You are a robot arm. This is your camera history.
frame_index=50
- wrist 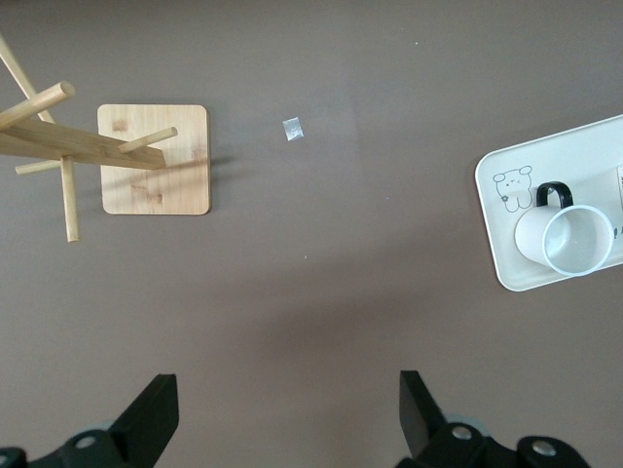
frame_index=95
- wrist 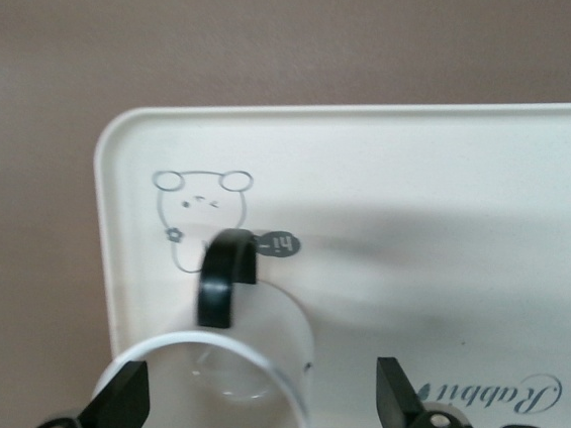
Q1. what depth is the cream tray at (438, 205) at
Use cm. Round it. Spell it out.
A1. Twenty-two centimetres

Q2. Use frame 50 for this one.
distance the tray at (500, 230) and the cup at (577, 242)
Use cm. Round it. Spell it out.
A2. Eleven centimetres

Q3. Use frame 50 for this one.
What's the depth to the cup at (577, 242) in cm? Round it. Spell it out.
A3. Fifty-seven centimetres

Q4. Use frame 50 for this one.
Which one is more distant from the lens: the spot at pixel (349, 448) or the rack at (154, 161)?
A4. The spot at pixel (349, 448)

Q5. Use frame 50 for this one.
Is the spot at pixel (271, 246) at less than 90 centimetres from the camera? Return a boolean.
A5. True

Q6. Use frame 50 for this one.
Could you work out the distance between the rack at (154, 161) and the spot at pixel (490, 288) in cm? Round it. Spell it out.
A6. Fifty-three centimetres

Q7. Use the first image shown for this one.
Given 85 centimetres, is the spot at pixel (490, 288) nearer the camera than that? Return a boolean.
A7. True

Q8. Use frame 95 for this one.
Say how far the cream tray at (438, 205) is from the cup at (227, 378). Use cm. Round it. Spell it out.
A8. Seventeen centimetres

